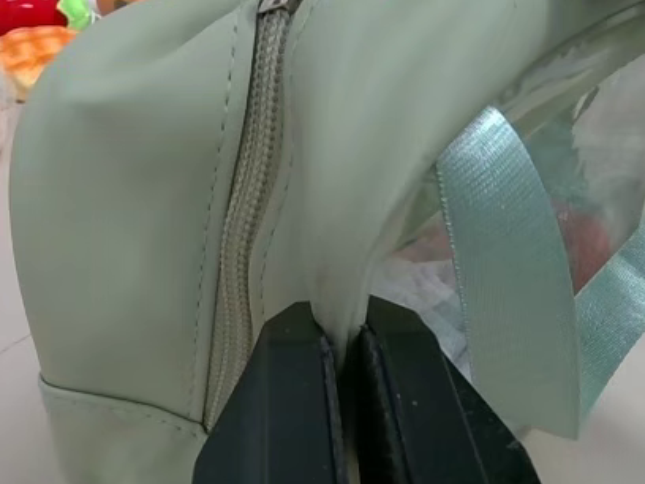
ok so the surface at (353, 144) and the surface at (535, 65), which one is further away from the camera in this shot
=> The surface at (535, 65)
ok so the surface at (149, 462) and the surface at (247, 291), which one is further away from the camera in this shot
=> The surface at (149, 462)
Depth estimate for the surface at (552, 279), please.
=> Approximately 122 mm
